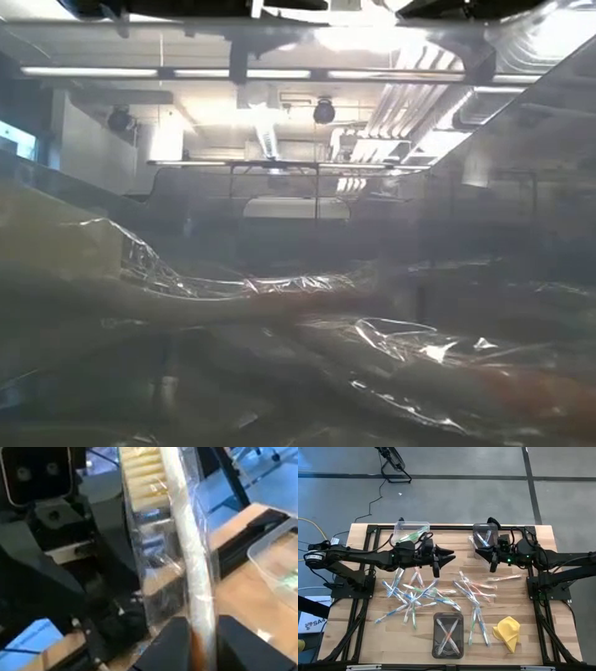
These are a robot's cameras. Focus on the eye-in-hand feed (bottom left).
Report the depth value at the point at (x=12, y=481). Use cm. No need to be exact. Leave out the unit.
25
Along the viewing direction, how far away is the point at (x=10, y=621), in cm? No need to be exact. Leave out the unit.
23
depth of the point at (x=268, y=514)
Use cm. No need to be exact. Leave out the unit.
77
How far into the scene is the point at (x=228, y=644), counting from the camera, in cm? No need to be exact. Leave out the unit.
8
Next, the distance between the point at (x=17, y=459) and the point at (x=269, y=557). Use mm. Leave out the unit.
527
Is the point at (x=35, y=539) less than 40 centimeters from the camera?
yes
